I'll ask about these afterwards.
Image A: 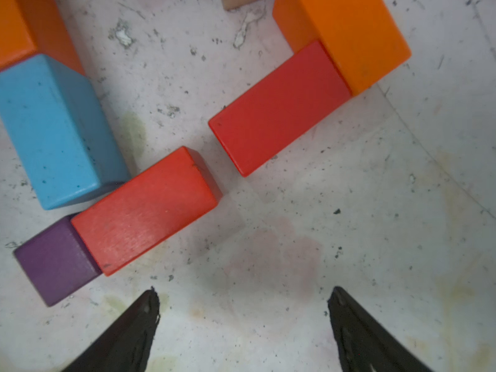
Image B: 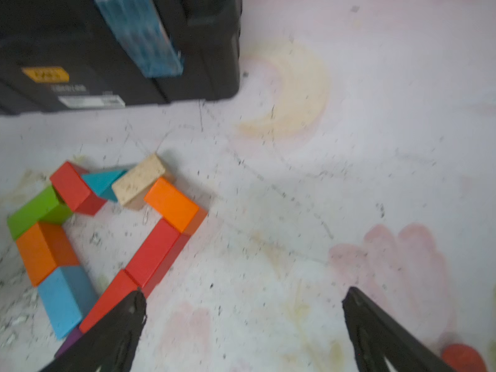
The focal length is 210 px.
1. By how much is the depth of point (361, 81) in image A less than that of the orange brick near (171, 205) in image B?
13 cm.
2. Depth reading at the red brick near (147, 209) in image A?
~9 cm.
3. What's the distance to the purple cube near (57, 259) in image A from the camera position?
~9 cm.
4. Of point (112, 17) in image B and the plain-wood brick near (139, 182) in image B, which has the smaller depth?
Point (112, 17) in image B.
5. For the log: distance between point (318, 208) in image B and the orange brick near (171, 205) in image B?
~16 cm.
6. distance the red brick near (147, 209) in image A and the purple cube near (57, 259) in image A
~5 cm.
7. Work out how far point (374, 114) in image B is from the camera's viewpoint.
~26 cm.
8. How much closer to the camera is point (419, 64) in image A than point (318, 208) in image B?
11 cm.
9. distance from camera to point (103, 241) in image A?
~9 cm.
